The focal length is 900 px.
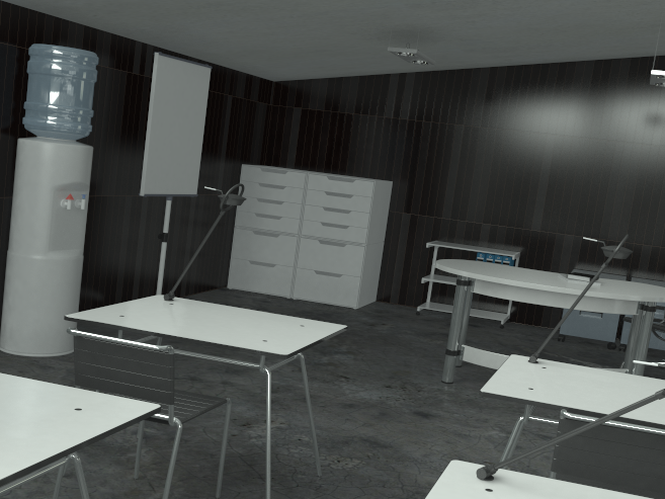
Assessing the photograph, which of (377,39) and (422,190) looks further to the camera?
(422,190)

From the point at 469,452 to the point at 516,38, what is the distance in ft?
11.8

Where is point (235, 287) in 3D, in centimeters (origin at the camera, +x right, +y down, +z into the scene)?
(-90, 36, 851)

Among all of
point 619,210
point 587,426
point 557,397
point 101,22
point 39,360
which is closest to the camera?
point 587,426

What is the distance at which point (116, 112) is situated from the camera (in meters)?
6.41

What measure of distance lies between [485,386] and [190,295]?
206 inches

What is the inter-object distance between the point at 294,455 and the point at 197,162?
3.20 metres

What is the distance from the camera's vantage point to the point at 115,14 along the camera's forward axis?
5626 millimetres

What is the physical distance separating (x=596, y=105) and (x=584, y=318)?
1919mm

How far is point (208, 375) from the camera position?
5.31 meters

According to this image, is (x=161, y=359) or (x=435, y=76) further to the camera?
(x=435, y=76)

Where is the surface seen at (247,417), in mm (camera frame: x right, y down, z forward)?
(-427, 849, 4570)

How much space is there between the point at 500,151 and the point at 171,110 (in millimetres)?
3221

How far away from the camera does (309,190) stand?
8.15 meters

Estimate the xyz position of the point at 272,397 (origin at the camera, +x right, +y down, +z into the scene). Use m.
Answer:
(-0.33, 0.82, 4.98)

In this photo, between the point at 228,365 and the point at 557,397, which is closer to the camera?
the point at 557,397

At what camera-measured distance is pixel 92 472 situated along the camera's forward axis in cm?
367

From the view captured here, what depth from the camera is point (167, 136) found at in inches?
249

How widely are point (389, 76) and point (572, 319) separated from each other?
286 centimetres

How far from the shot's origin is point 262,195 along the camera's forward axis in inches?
327

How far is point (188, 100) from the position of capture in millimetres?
6497

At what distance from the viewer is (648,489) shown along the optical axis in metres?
2.62

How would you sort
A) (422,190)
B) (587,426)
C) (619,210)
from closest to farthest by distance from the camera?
(587,426), (619,210), (422,190)
